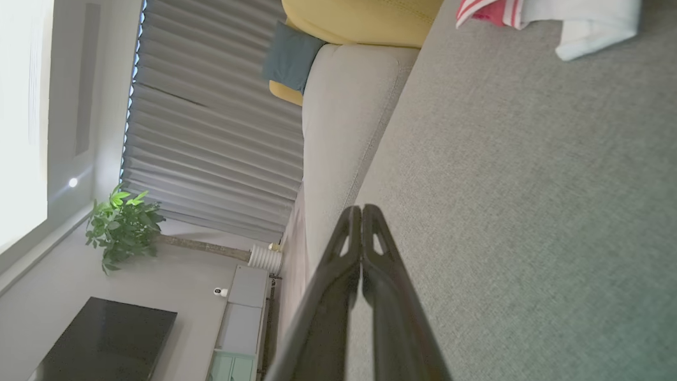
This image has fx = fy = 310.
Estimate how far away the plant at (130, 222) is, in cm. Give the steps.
Actual span ≈ 71.5 cm
Endpoints: (86, 240), (156, 212)
Apparent span = √((156 - 86)² + (240 - 212)²) = 75 px
Depth = focal length × actual span / apparent span = 310 × 71.5 / 75 = 295.5 cm
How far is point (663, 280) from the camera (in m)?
0.102
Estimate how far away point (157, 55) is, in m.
3.295
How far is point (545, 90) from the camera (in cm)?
16.6
